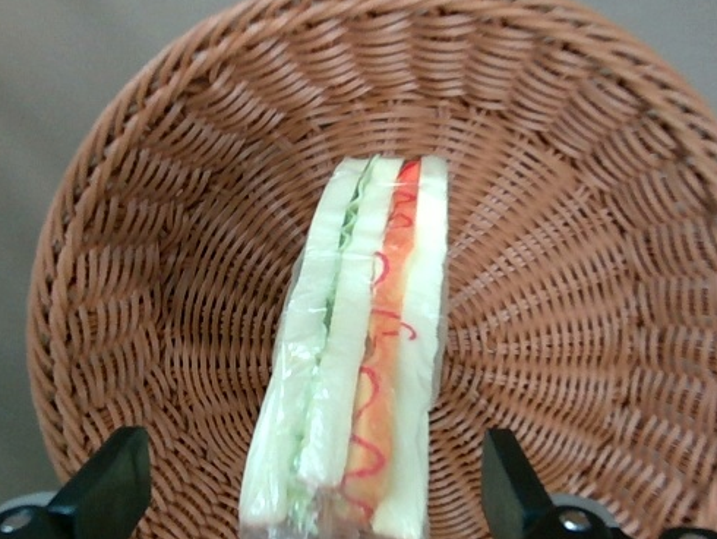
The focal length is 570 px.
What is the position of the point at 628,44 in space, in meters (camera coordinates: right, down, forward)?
(0.094, -0.078, 0.194)

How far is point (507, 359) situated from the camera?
0.26 metres

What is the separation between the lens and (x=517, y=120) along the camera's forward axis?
0.24 m

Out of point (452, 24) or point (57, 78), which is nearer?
point (452, 24)

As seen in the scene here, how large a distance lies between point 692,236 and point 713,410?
73 millimetres

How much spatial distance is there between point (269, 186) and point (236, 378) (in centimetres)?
9.1

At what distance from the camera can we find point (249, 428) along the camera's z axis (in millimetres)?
269

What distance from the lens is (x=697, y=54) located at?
243 mm

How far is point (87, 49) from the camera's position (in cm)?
25.5

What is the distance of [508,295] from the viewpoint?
10.04 inches

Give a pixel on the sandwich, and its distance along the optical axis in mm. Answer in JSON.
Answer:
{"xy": [354, 365], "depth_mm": 170}

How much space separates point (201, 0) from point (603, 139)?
183 mm

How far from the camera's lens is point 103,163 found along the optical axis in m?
0.21

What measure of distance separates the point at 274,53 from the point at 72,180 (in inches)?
3.53

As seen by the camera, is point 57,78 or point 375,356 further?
point 57,78

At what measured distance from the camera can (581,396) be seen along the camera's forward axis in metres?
0.26

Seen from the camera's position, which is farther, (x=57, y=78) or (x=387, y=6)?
(x=57, y=78)

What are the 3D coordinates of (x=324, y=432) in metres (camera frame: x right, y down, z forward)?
(-0.009, 0.044, 0.155)

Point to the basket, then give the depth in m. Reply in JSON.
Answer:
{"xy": [152, 202], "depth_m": 0.239}
